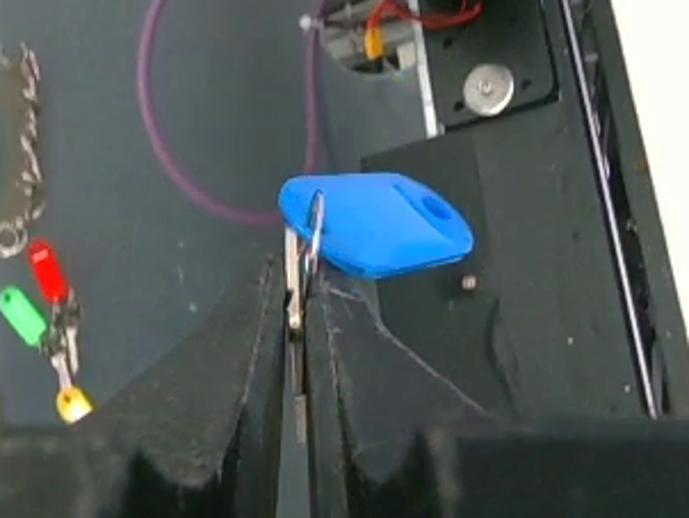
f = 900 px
How much distance separates the camera from the spot at (630, 375)? (Unit: centimeters) No need to be exact. Don't use digits. forty-four centimetres
What's the camera depth reading for the spot at (7, 402)? (Unit: centimeters) No need to be exact. Don't use digits. sixty-six centimetres
So how far away from us is the spot at (201, 254) in this picture? (Unit: centimeters) No need to be exact. Don't use digits. fifty-nine centimetres
